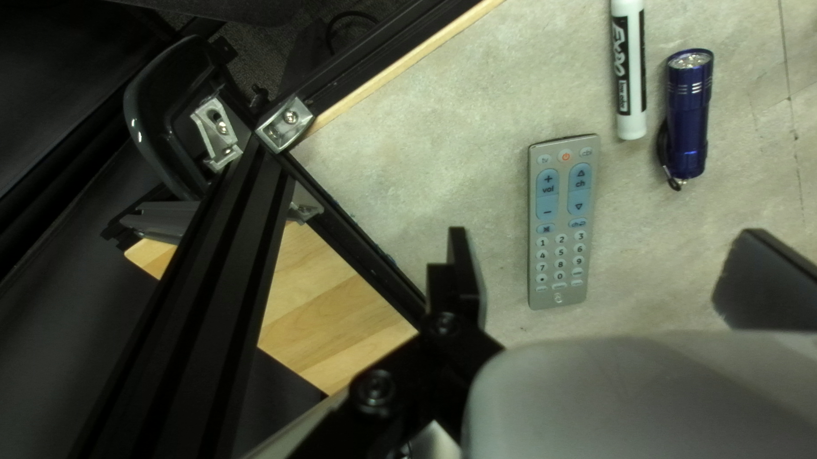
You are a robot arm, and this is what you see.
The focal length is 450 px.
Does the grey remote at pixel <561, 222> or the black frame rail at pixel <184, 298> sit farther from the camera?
the grey remote
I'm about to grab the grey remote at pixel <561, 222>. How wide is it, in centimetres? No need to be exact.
Approximately 5 cm.
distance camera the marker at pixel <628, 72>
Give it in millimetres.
I'd estimate 278 mm.
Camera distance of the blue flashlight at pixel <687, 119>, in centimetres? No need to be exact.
The blue flashlight at pixel <687, 119> sits about 30 cm away.
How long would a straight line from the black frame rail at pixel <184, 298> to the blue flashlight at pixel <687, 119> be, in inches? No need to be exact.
Close to 12 in.
